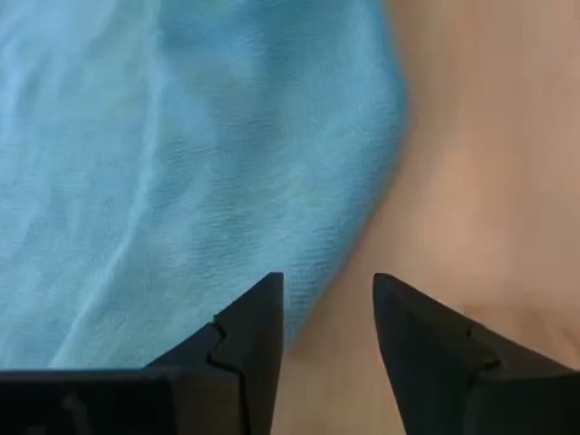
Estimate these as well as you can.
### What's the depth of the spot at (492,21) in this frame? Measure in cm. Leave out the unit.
14.4

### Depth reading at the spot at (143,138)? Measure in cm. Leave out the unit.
18.6

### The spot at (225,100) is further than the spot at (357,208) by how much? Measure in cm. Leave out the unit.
2.8

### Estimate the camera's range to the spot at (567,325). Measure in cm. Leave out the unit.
11.7

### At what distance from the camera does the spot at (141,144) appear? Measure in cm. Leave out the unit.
18.5

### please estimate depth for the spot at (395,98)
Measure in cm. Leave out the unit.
14.5

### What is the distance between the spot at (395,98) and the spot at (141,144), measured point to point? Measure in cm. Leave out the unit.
11.7

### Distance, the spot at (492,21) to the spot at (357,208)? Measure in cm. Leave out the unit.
8.6

